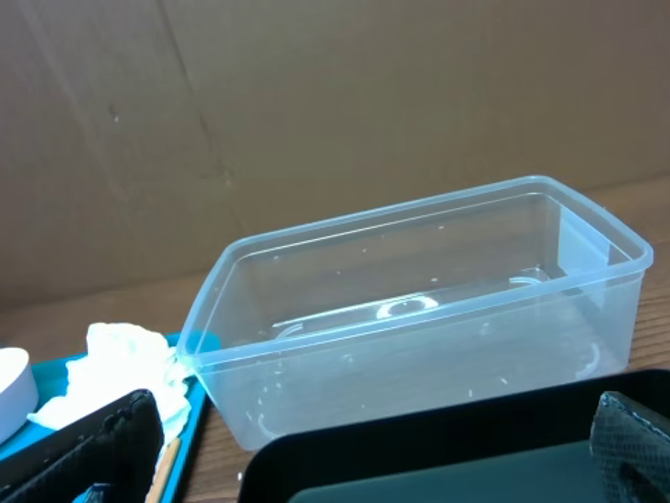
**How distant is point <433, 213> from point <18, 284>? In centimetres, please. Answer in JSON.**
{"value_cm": 62}

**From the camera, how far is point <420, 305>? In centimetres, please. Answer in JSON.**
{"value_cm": 45}

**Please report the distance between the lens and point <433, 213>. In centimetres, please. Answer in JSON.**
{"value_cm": 43}

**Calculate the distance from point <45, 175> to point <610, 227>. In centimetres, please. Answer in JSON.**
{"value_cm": 65}

